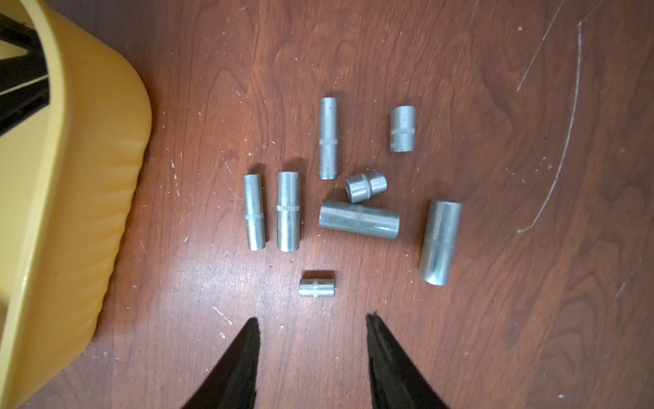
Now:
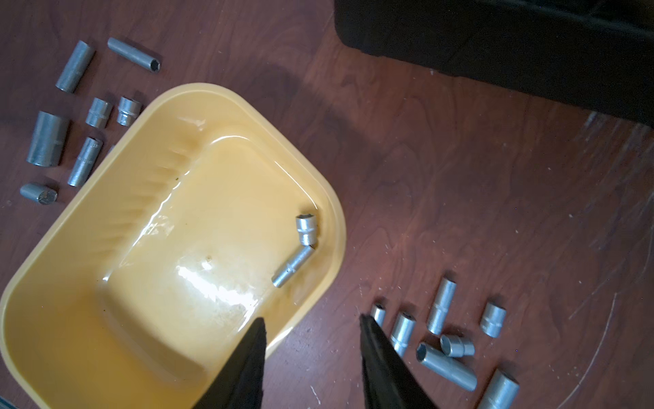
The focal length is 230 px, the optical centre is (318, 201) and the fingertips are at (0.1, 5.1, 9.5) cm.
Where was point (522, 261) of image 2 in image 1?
[425, 34]
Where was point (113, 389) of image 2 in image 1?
out of view
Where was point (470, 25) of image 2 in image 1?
out of view
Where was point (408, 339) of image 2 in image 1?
[295, 199]
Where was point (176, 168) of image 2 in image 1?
out of view
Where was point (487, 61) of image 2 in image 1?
out of view
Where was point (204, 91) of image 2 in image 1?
out of view
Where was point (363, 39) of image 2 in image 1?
out of view
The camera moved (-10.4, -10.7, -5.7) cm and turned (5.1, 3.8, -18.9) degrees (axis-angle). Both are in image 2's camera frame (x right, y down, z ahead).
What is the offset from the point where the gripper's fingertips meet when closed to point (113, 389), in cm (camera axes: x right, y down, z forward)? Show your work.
Same point in image 1: out of view, so can't triangulate
Depth by eye ≈ 19.1 cm
Right of the camera ≈ -17.0 cm
Down from the camera ≈ 14.7 cm
Offset = (right, down, depth) - fingertips = (-17.0, 14.7, 19.1) - (0.1, 5.1, 9.5) = (-17.1, 9.6, 9.6) cm
Between the fingers? no
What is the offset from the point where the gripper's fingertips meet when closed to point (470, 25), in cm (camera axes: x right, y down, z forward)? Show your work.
Same point in image 1: out of view, so can't triangulate
Depth by eye ≈ 13.8 cm
Right of the camera ≈ 9.2 cm
Down from the camera ≈ -9.9 cm
Offset = (right, down, depth) - fingertips = (9.2, -9.9, 13.8) - (0.1, 5.1, 9.5) = (9.1, -15.0, 4.3) cm
Between the fingers? no
